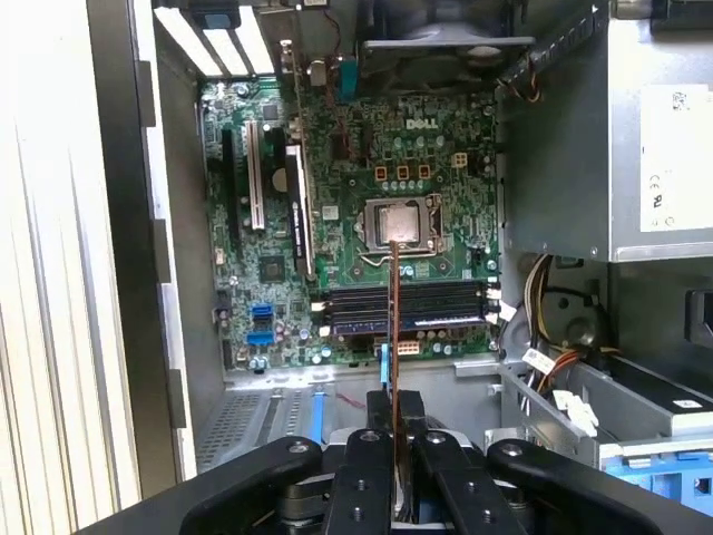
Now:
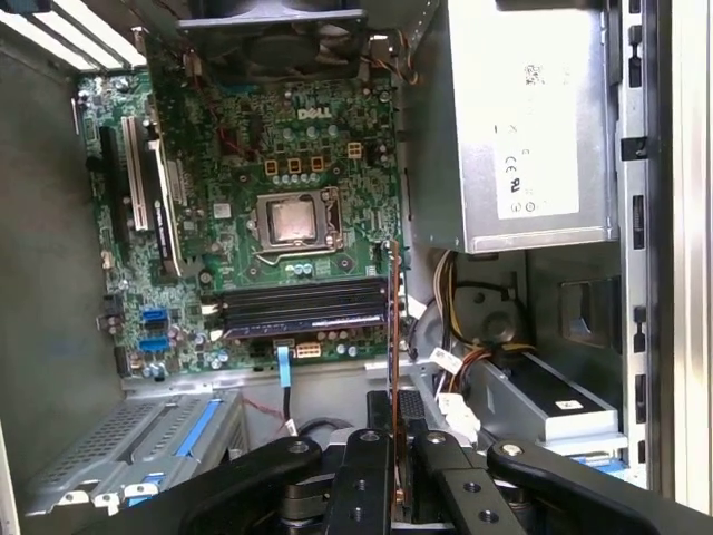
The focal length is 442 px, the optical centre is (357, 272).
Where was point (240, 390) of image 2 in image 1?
[335, 385]
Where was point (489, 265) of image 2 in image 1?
[573, 273]
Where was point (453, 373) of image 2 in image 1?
[545, 373]
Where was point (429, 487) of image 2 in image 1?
on the gripper
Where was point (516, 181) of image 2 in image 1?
[658, 197]
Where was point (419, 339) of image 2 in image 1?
[506, 340]
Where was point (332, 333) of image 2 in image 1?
[431, 332]
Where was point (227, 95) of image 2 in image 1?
[341, 103]
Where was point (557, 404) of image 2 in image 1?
[676, 402]
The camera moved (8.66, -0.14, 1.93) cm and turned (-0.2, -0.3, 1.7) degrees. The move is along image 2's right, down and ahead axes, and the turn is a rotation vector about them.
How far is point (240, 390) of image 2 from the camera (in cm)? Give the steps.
In image 1: (335, 385)
Lens distortion: small
Corrected for the turn = (335, 385) rotated by (0.2, 0.3, -1.7) degrees = (341, 384)
Parallax in x = 341 - 240 = 101 px
Pixels from centre = 341 - 357 = -16 px
Depth = (focal length × move right - pixels from centre × move ahead) / parallax = (442 × 8.66 - (-16) × 1.93) / 101 = (3827.72 - (-30.88)) / 101 = 3858.6 / 101 = 38.2 cm
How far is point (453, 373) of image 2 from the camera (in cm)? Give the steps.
In image 1: (545, 373)
Lens distortion: small
Corrected for the turn = (545, 373) rotated by (0.2, 0.3, -1.7) degrees = (550, 366)
Parallax in x = 550 - 453 = 97 px
Pixels from centre = 550 - 357 = 193 px
Depth = (focal length × move right - pixels from centre × move ahead) / parallax = (442 × 8.66 - 193 × 1.93) / 97 = (3827.72 - 372.49) / 97 = 3455.23 / 97 = 35.6 cm
